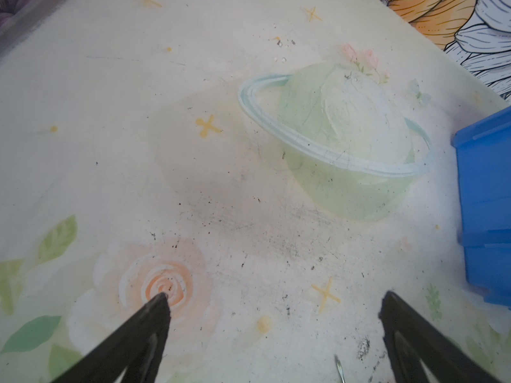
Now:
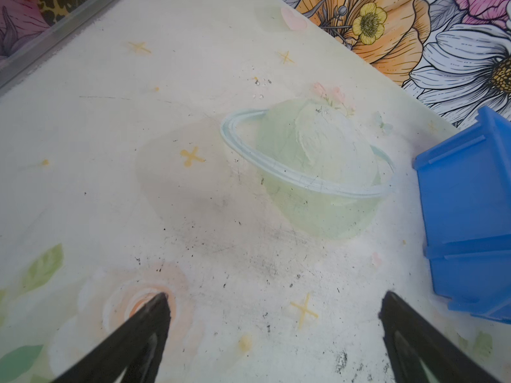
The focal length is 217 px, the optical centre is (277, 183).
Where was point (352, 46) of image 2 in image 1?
[388, 1]
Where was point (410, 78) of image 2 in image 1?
[455, 40]
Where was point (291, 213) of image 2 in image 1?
[314, 191]
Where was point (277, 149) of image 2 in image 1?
[300, 120]
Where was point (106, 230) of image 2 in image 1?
[119, 203]
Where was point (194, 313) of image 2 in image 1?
[212, 292]
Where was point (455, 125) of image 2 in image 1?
[503, 97]
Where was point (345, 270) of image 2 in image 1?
[371, 254]
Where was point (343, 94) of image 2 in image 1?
[375, 58]
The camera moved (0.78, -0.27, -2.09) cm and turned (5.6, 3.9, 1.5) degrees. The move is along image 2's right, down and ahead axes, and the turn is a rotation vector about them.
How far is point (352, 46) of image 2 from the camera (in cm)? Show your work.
Same point in image 1: (388, 1)
Lens distortion: small, but non-square pixels can throw off triangulation
Depth ≈ 43.4 cm
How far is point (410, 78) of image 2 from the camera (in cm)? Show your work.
Same point in image 1: (455, 40)
Lens distortion: small, but non-square pixels can throw off triangulation
Depth ≈ 44.8 cm
